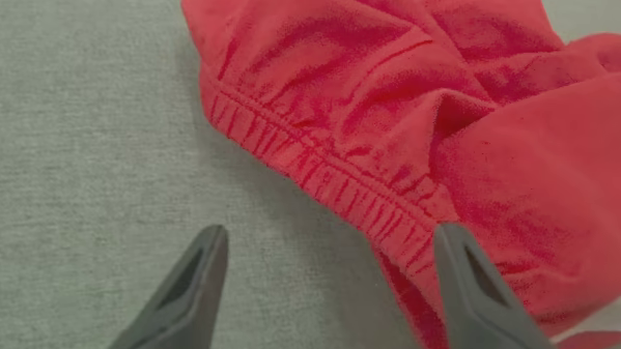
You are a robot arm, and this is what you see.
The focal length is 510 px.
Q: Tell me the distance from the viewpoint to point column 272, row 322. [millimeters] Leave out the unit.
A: 162
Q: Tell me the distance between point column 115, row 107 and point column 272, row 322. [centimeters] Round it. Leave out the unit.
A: 12
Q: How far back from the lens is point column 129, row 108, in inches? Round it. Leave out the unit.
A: 9
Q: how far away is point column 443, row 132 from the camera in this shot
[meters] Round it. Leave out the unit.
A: 0.18
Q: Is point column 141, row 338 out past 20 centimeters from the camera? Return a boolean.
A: False
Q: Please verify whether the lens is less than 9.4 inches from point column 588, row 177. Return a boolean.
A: True
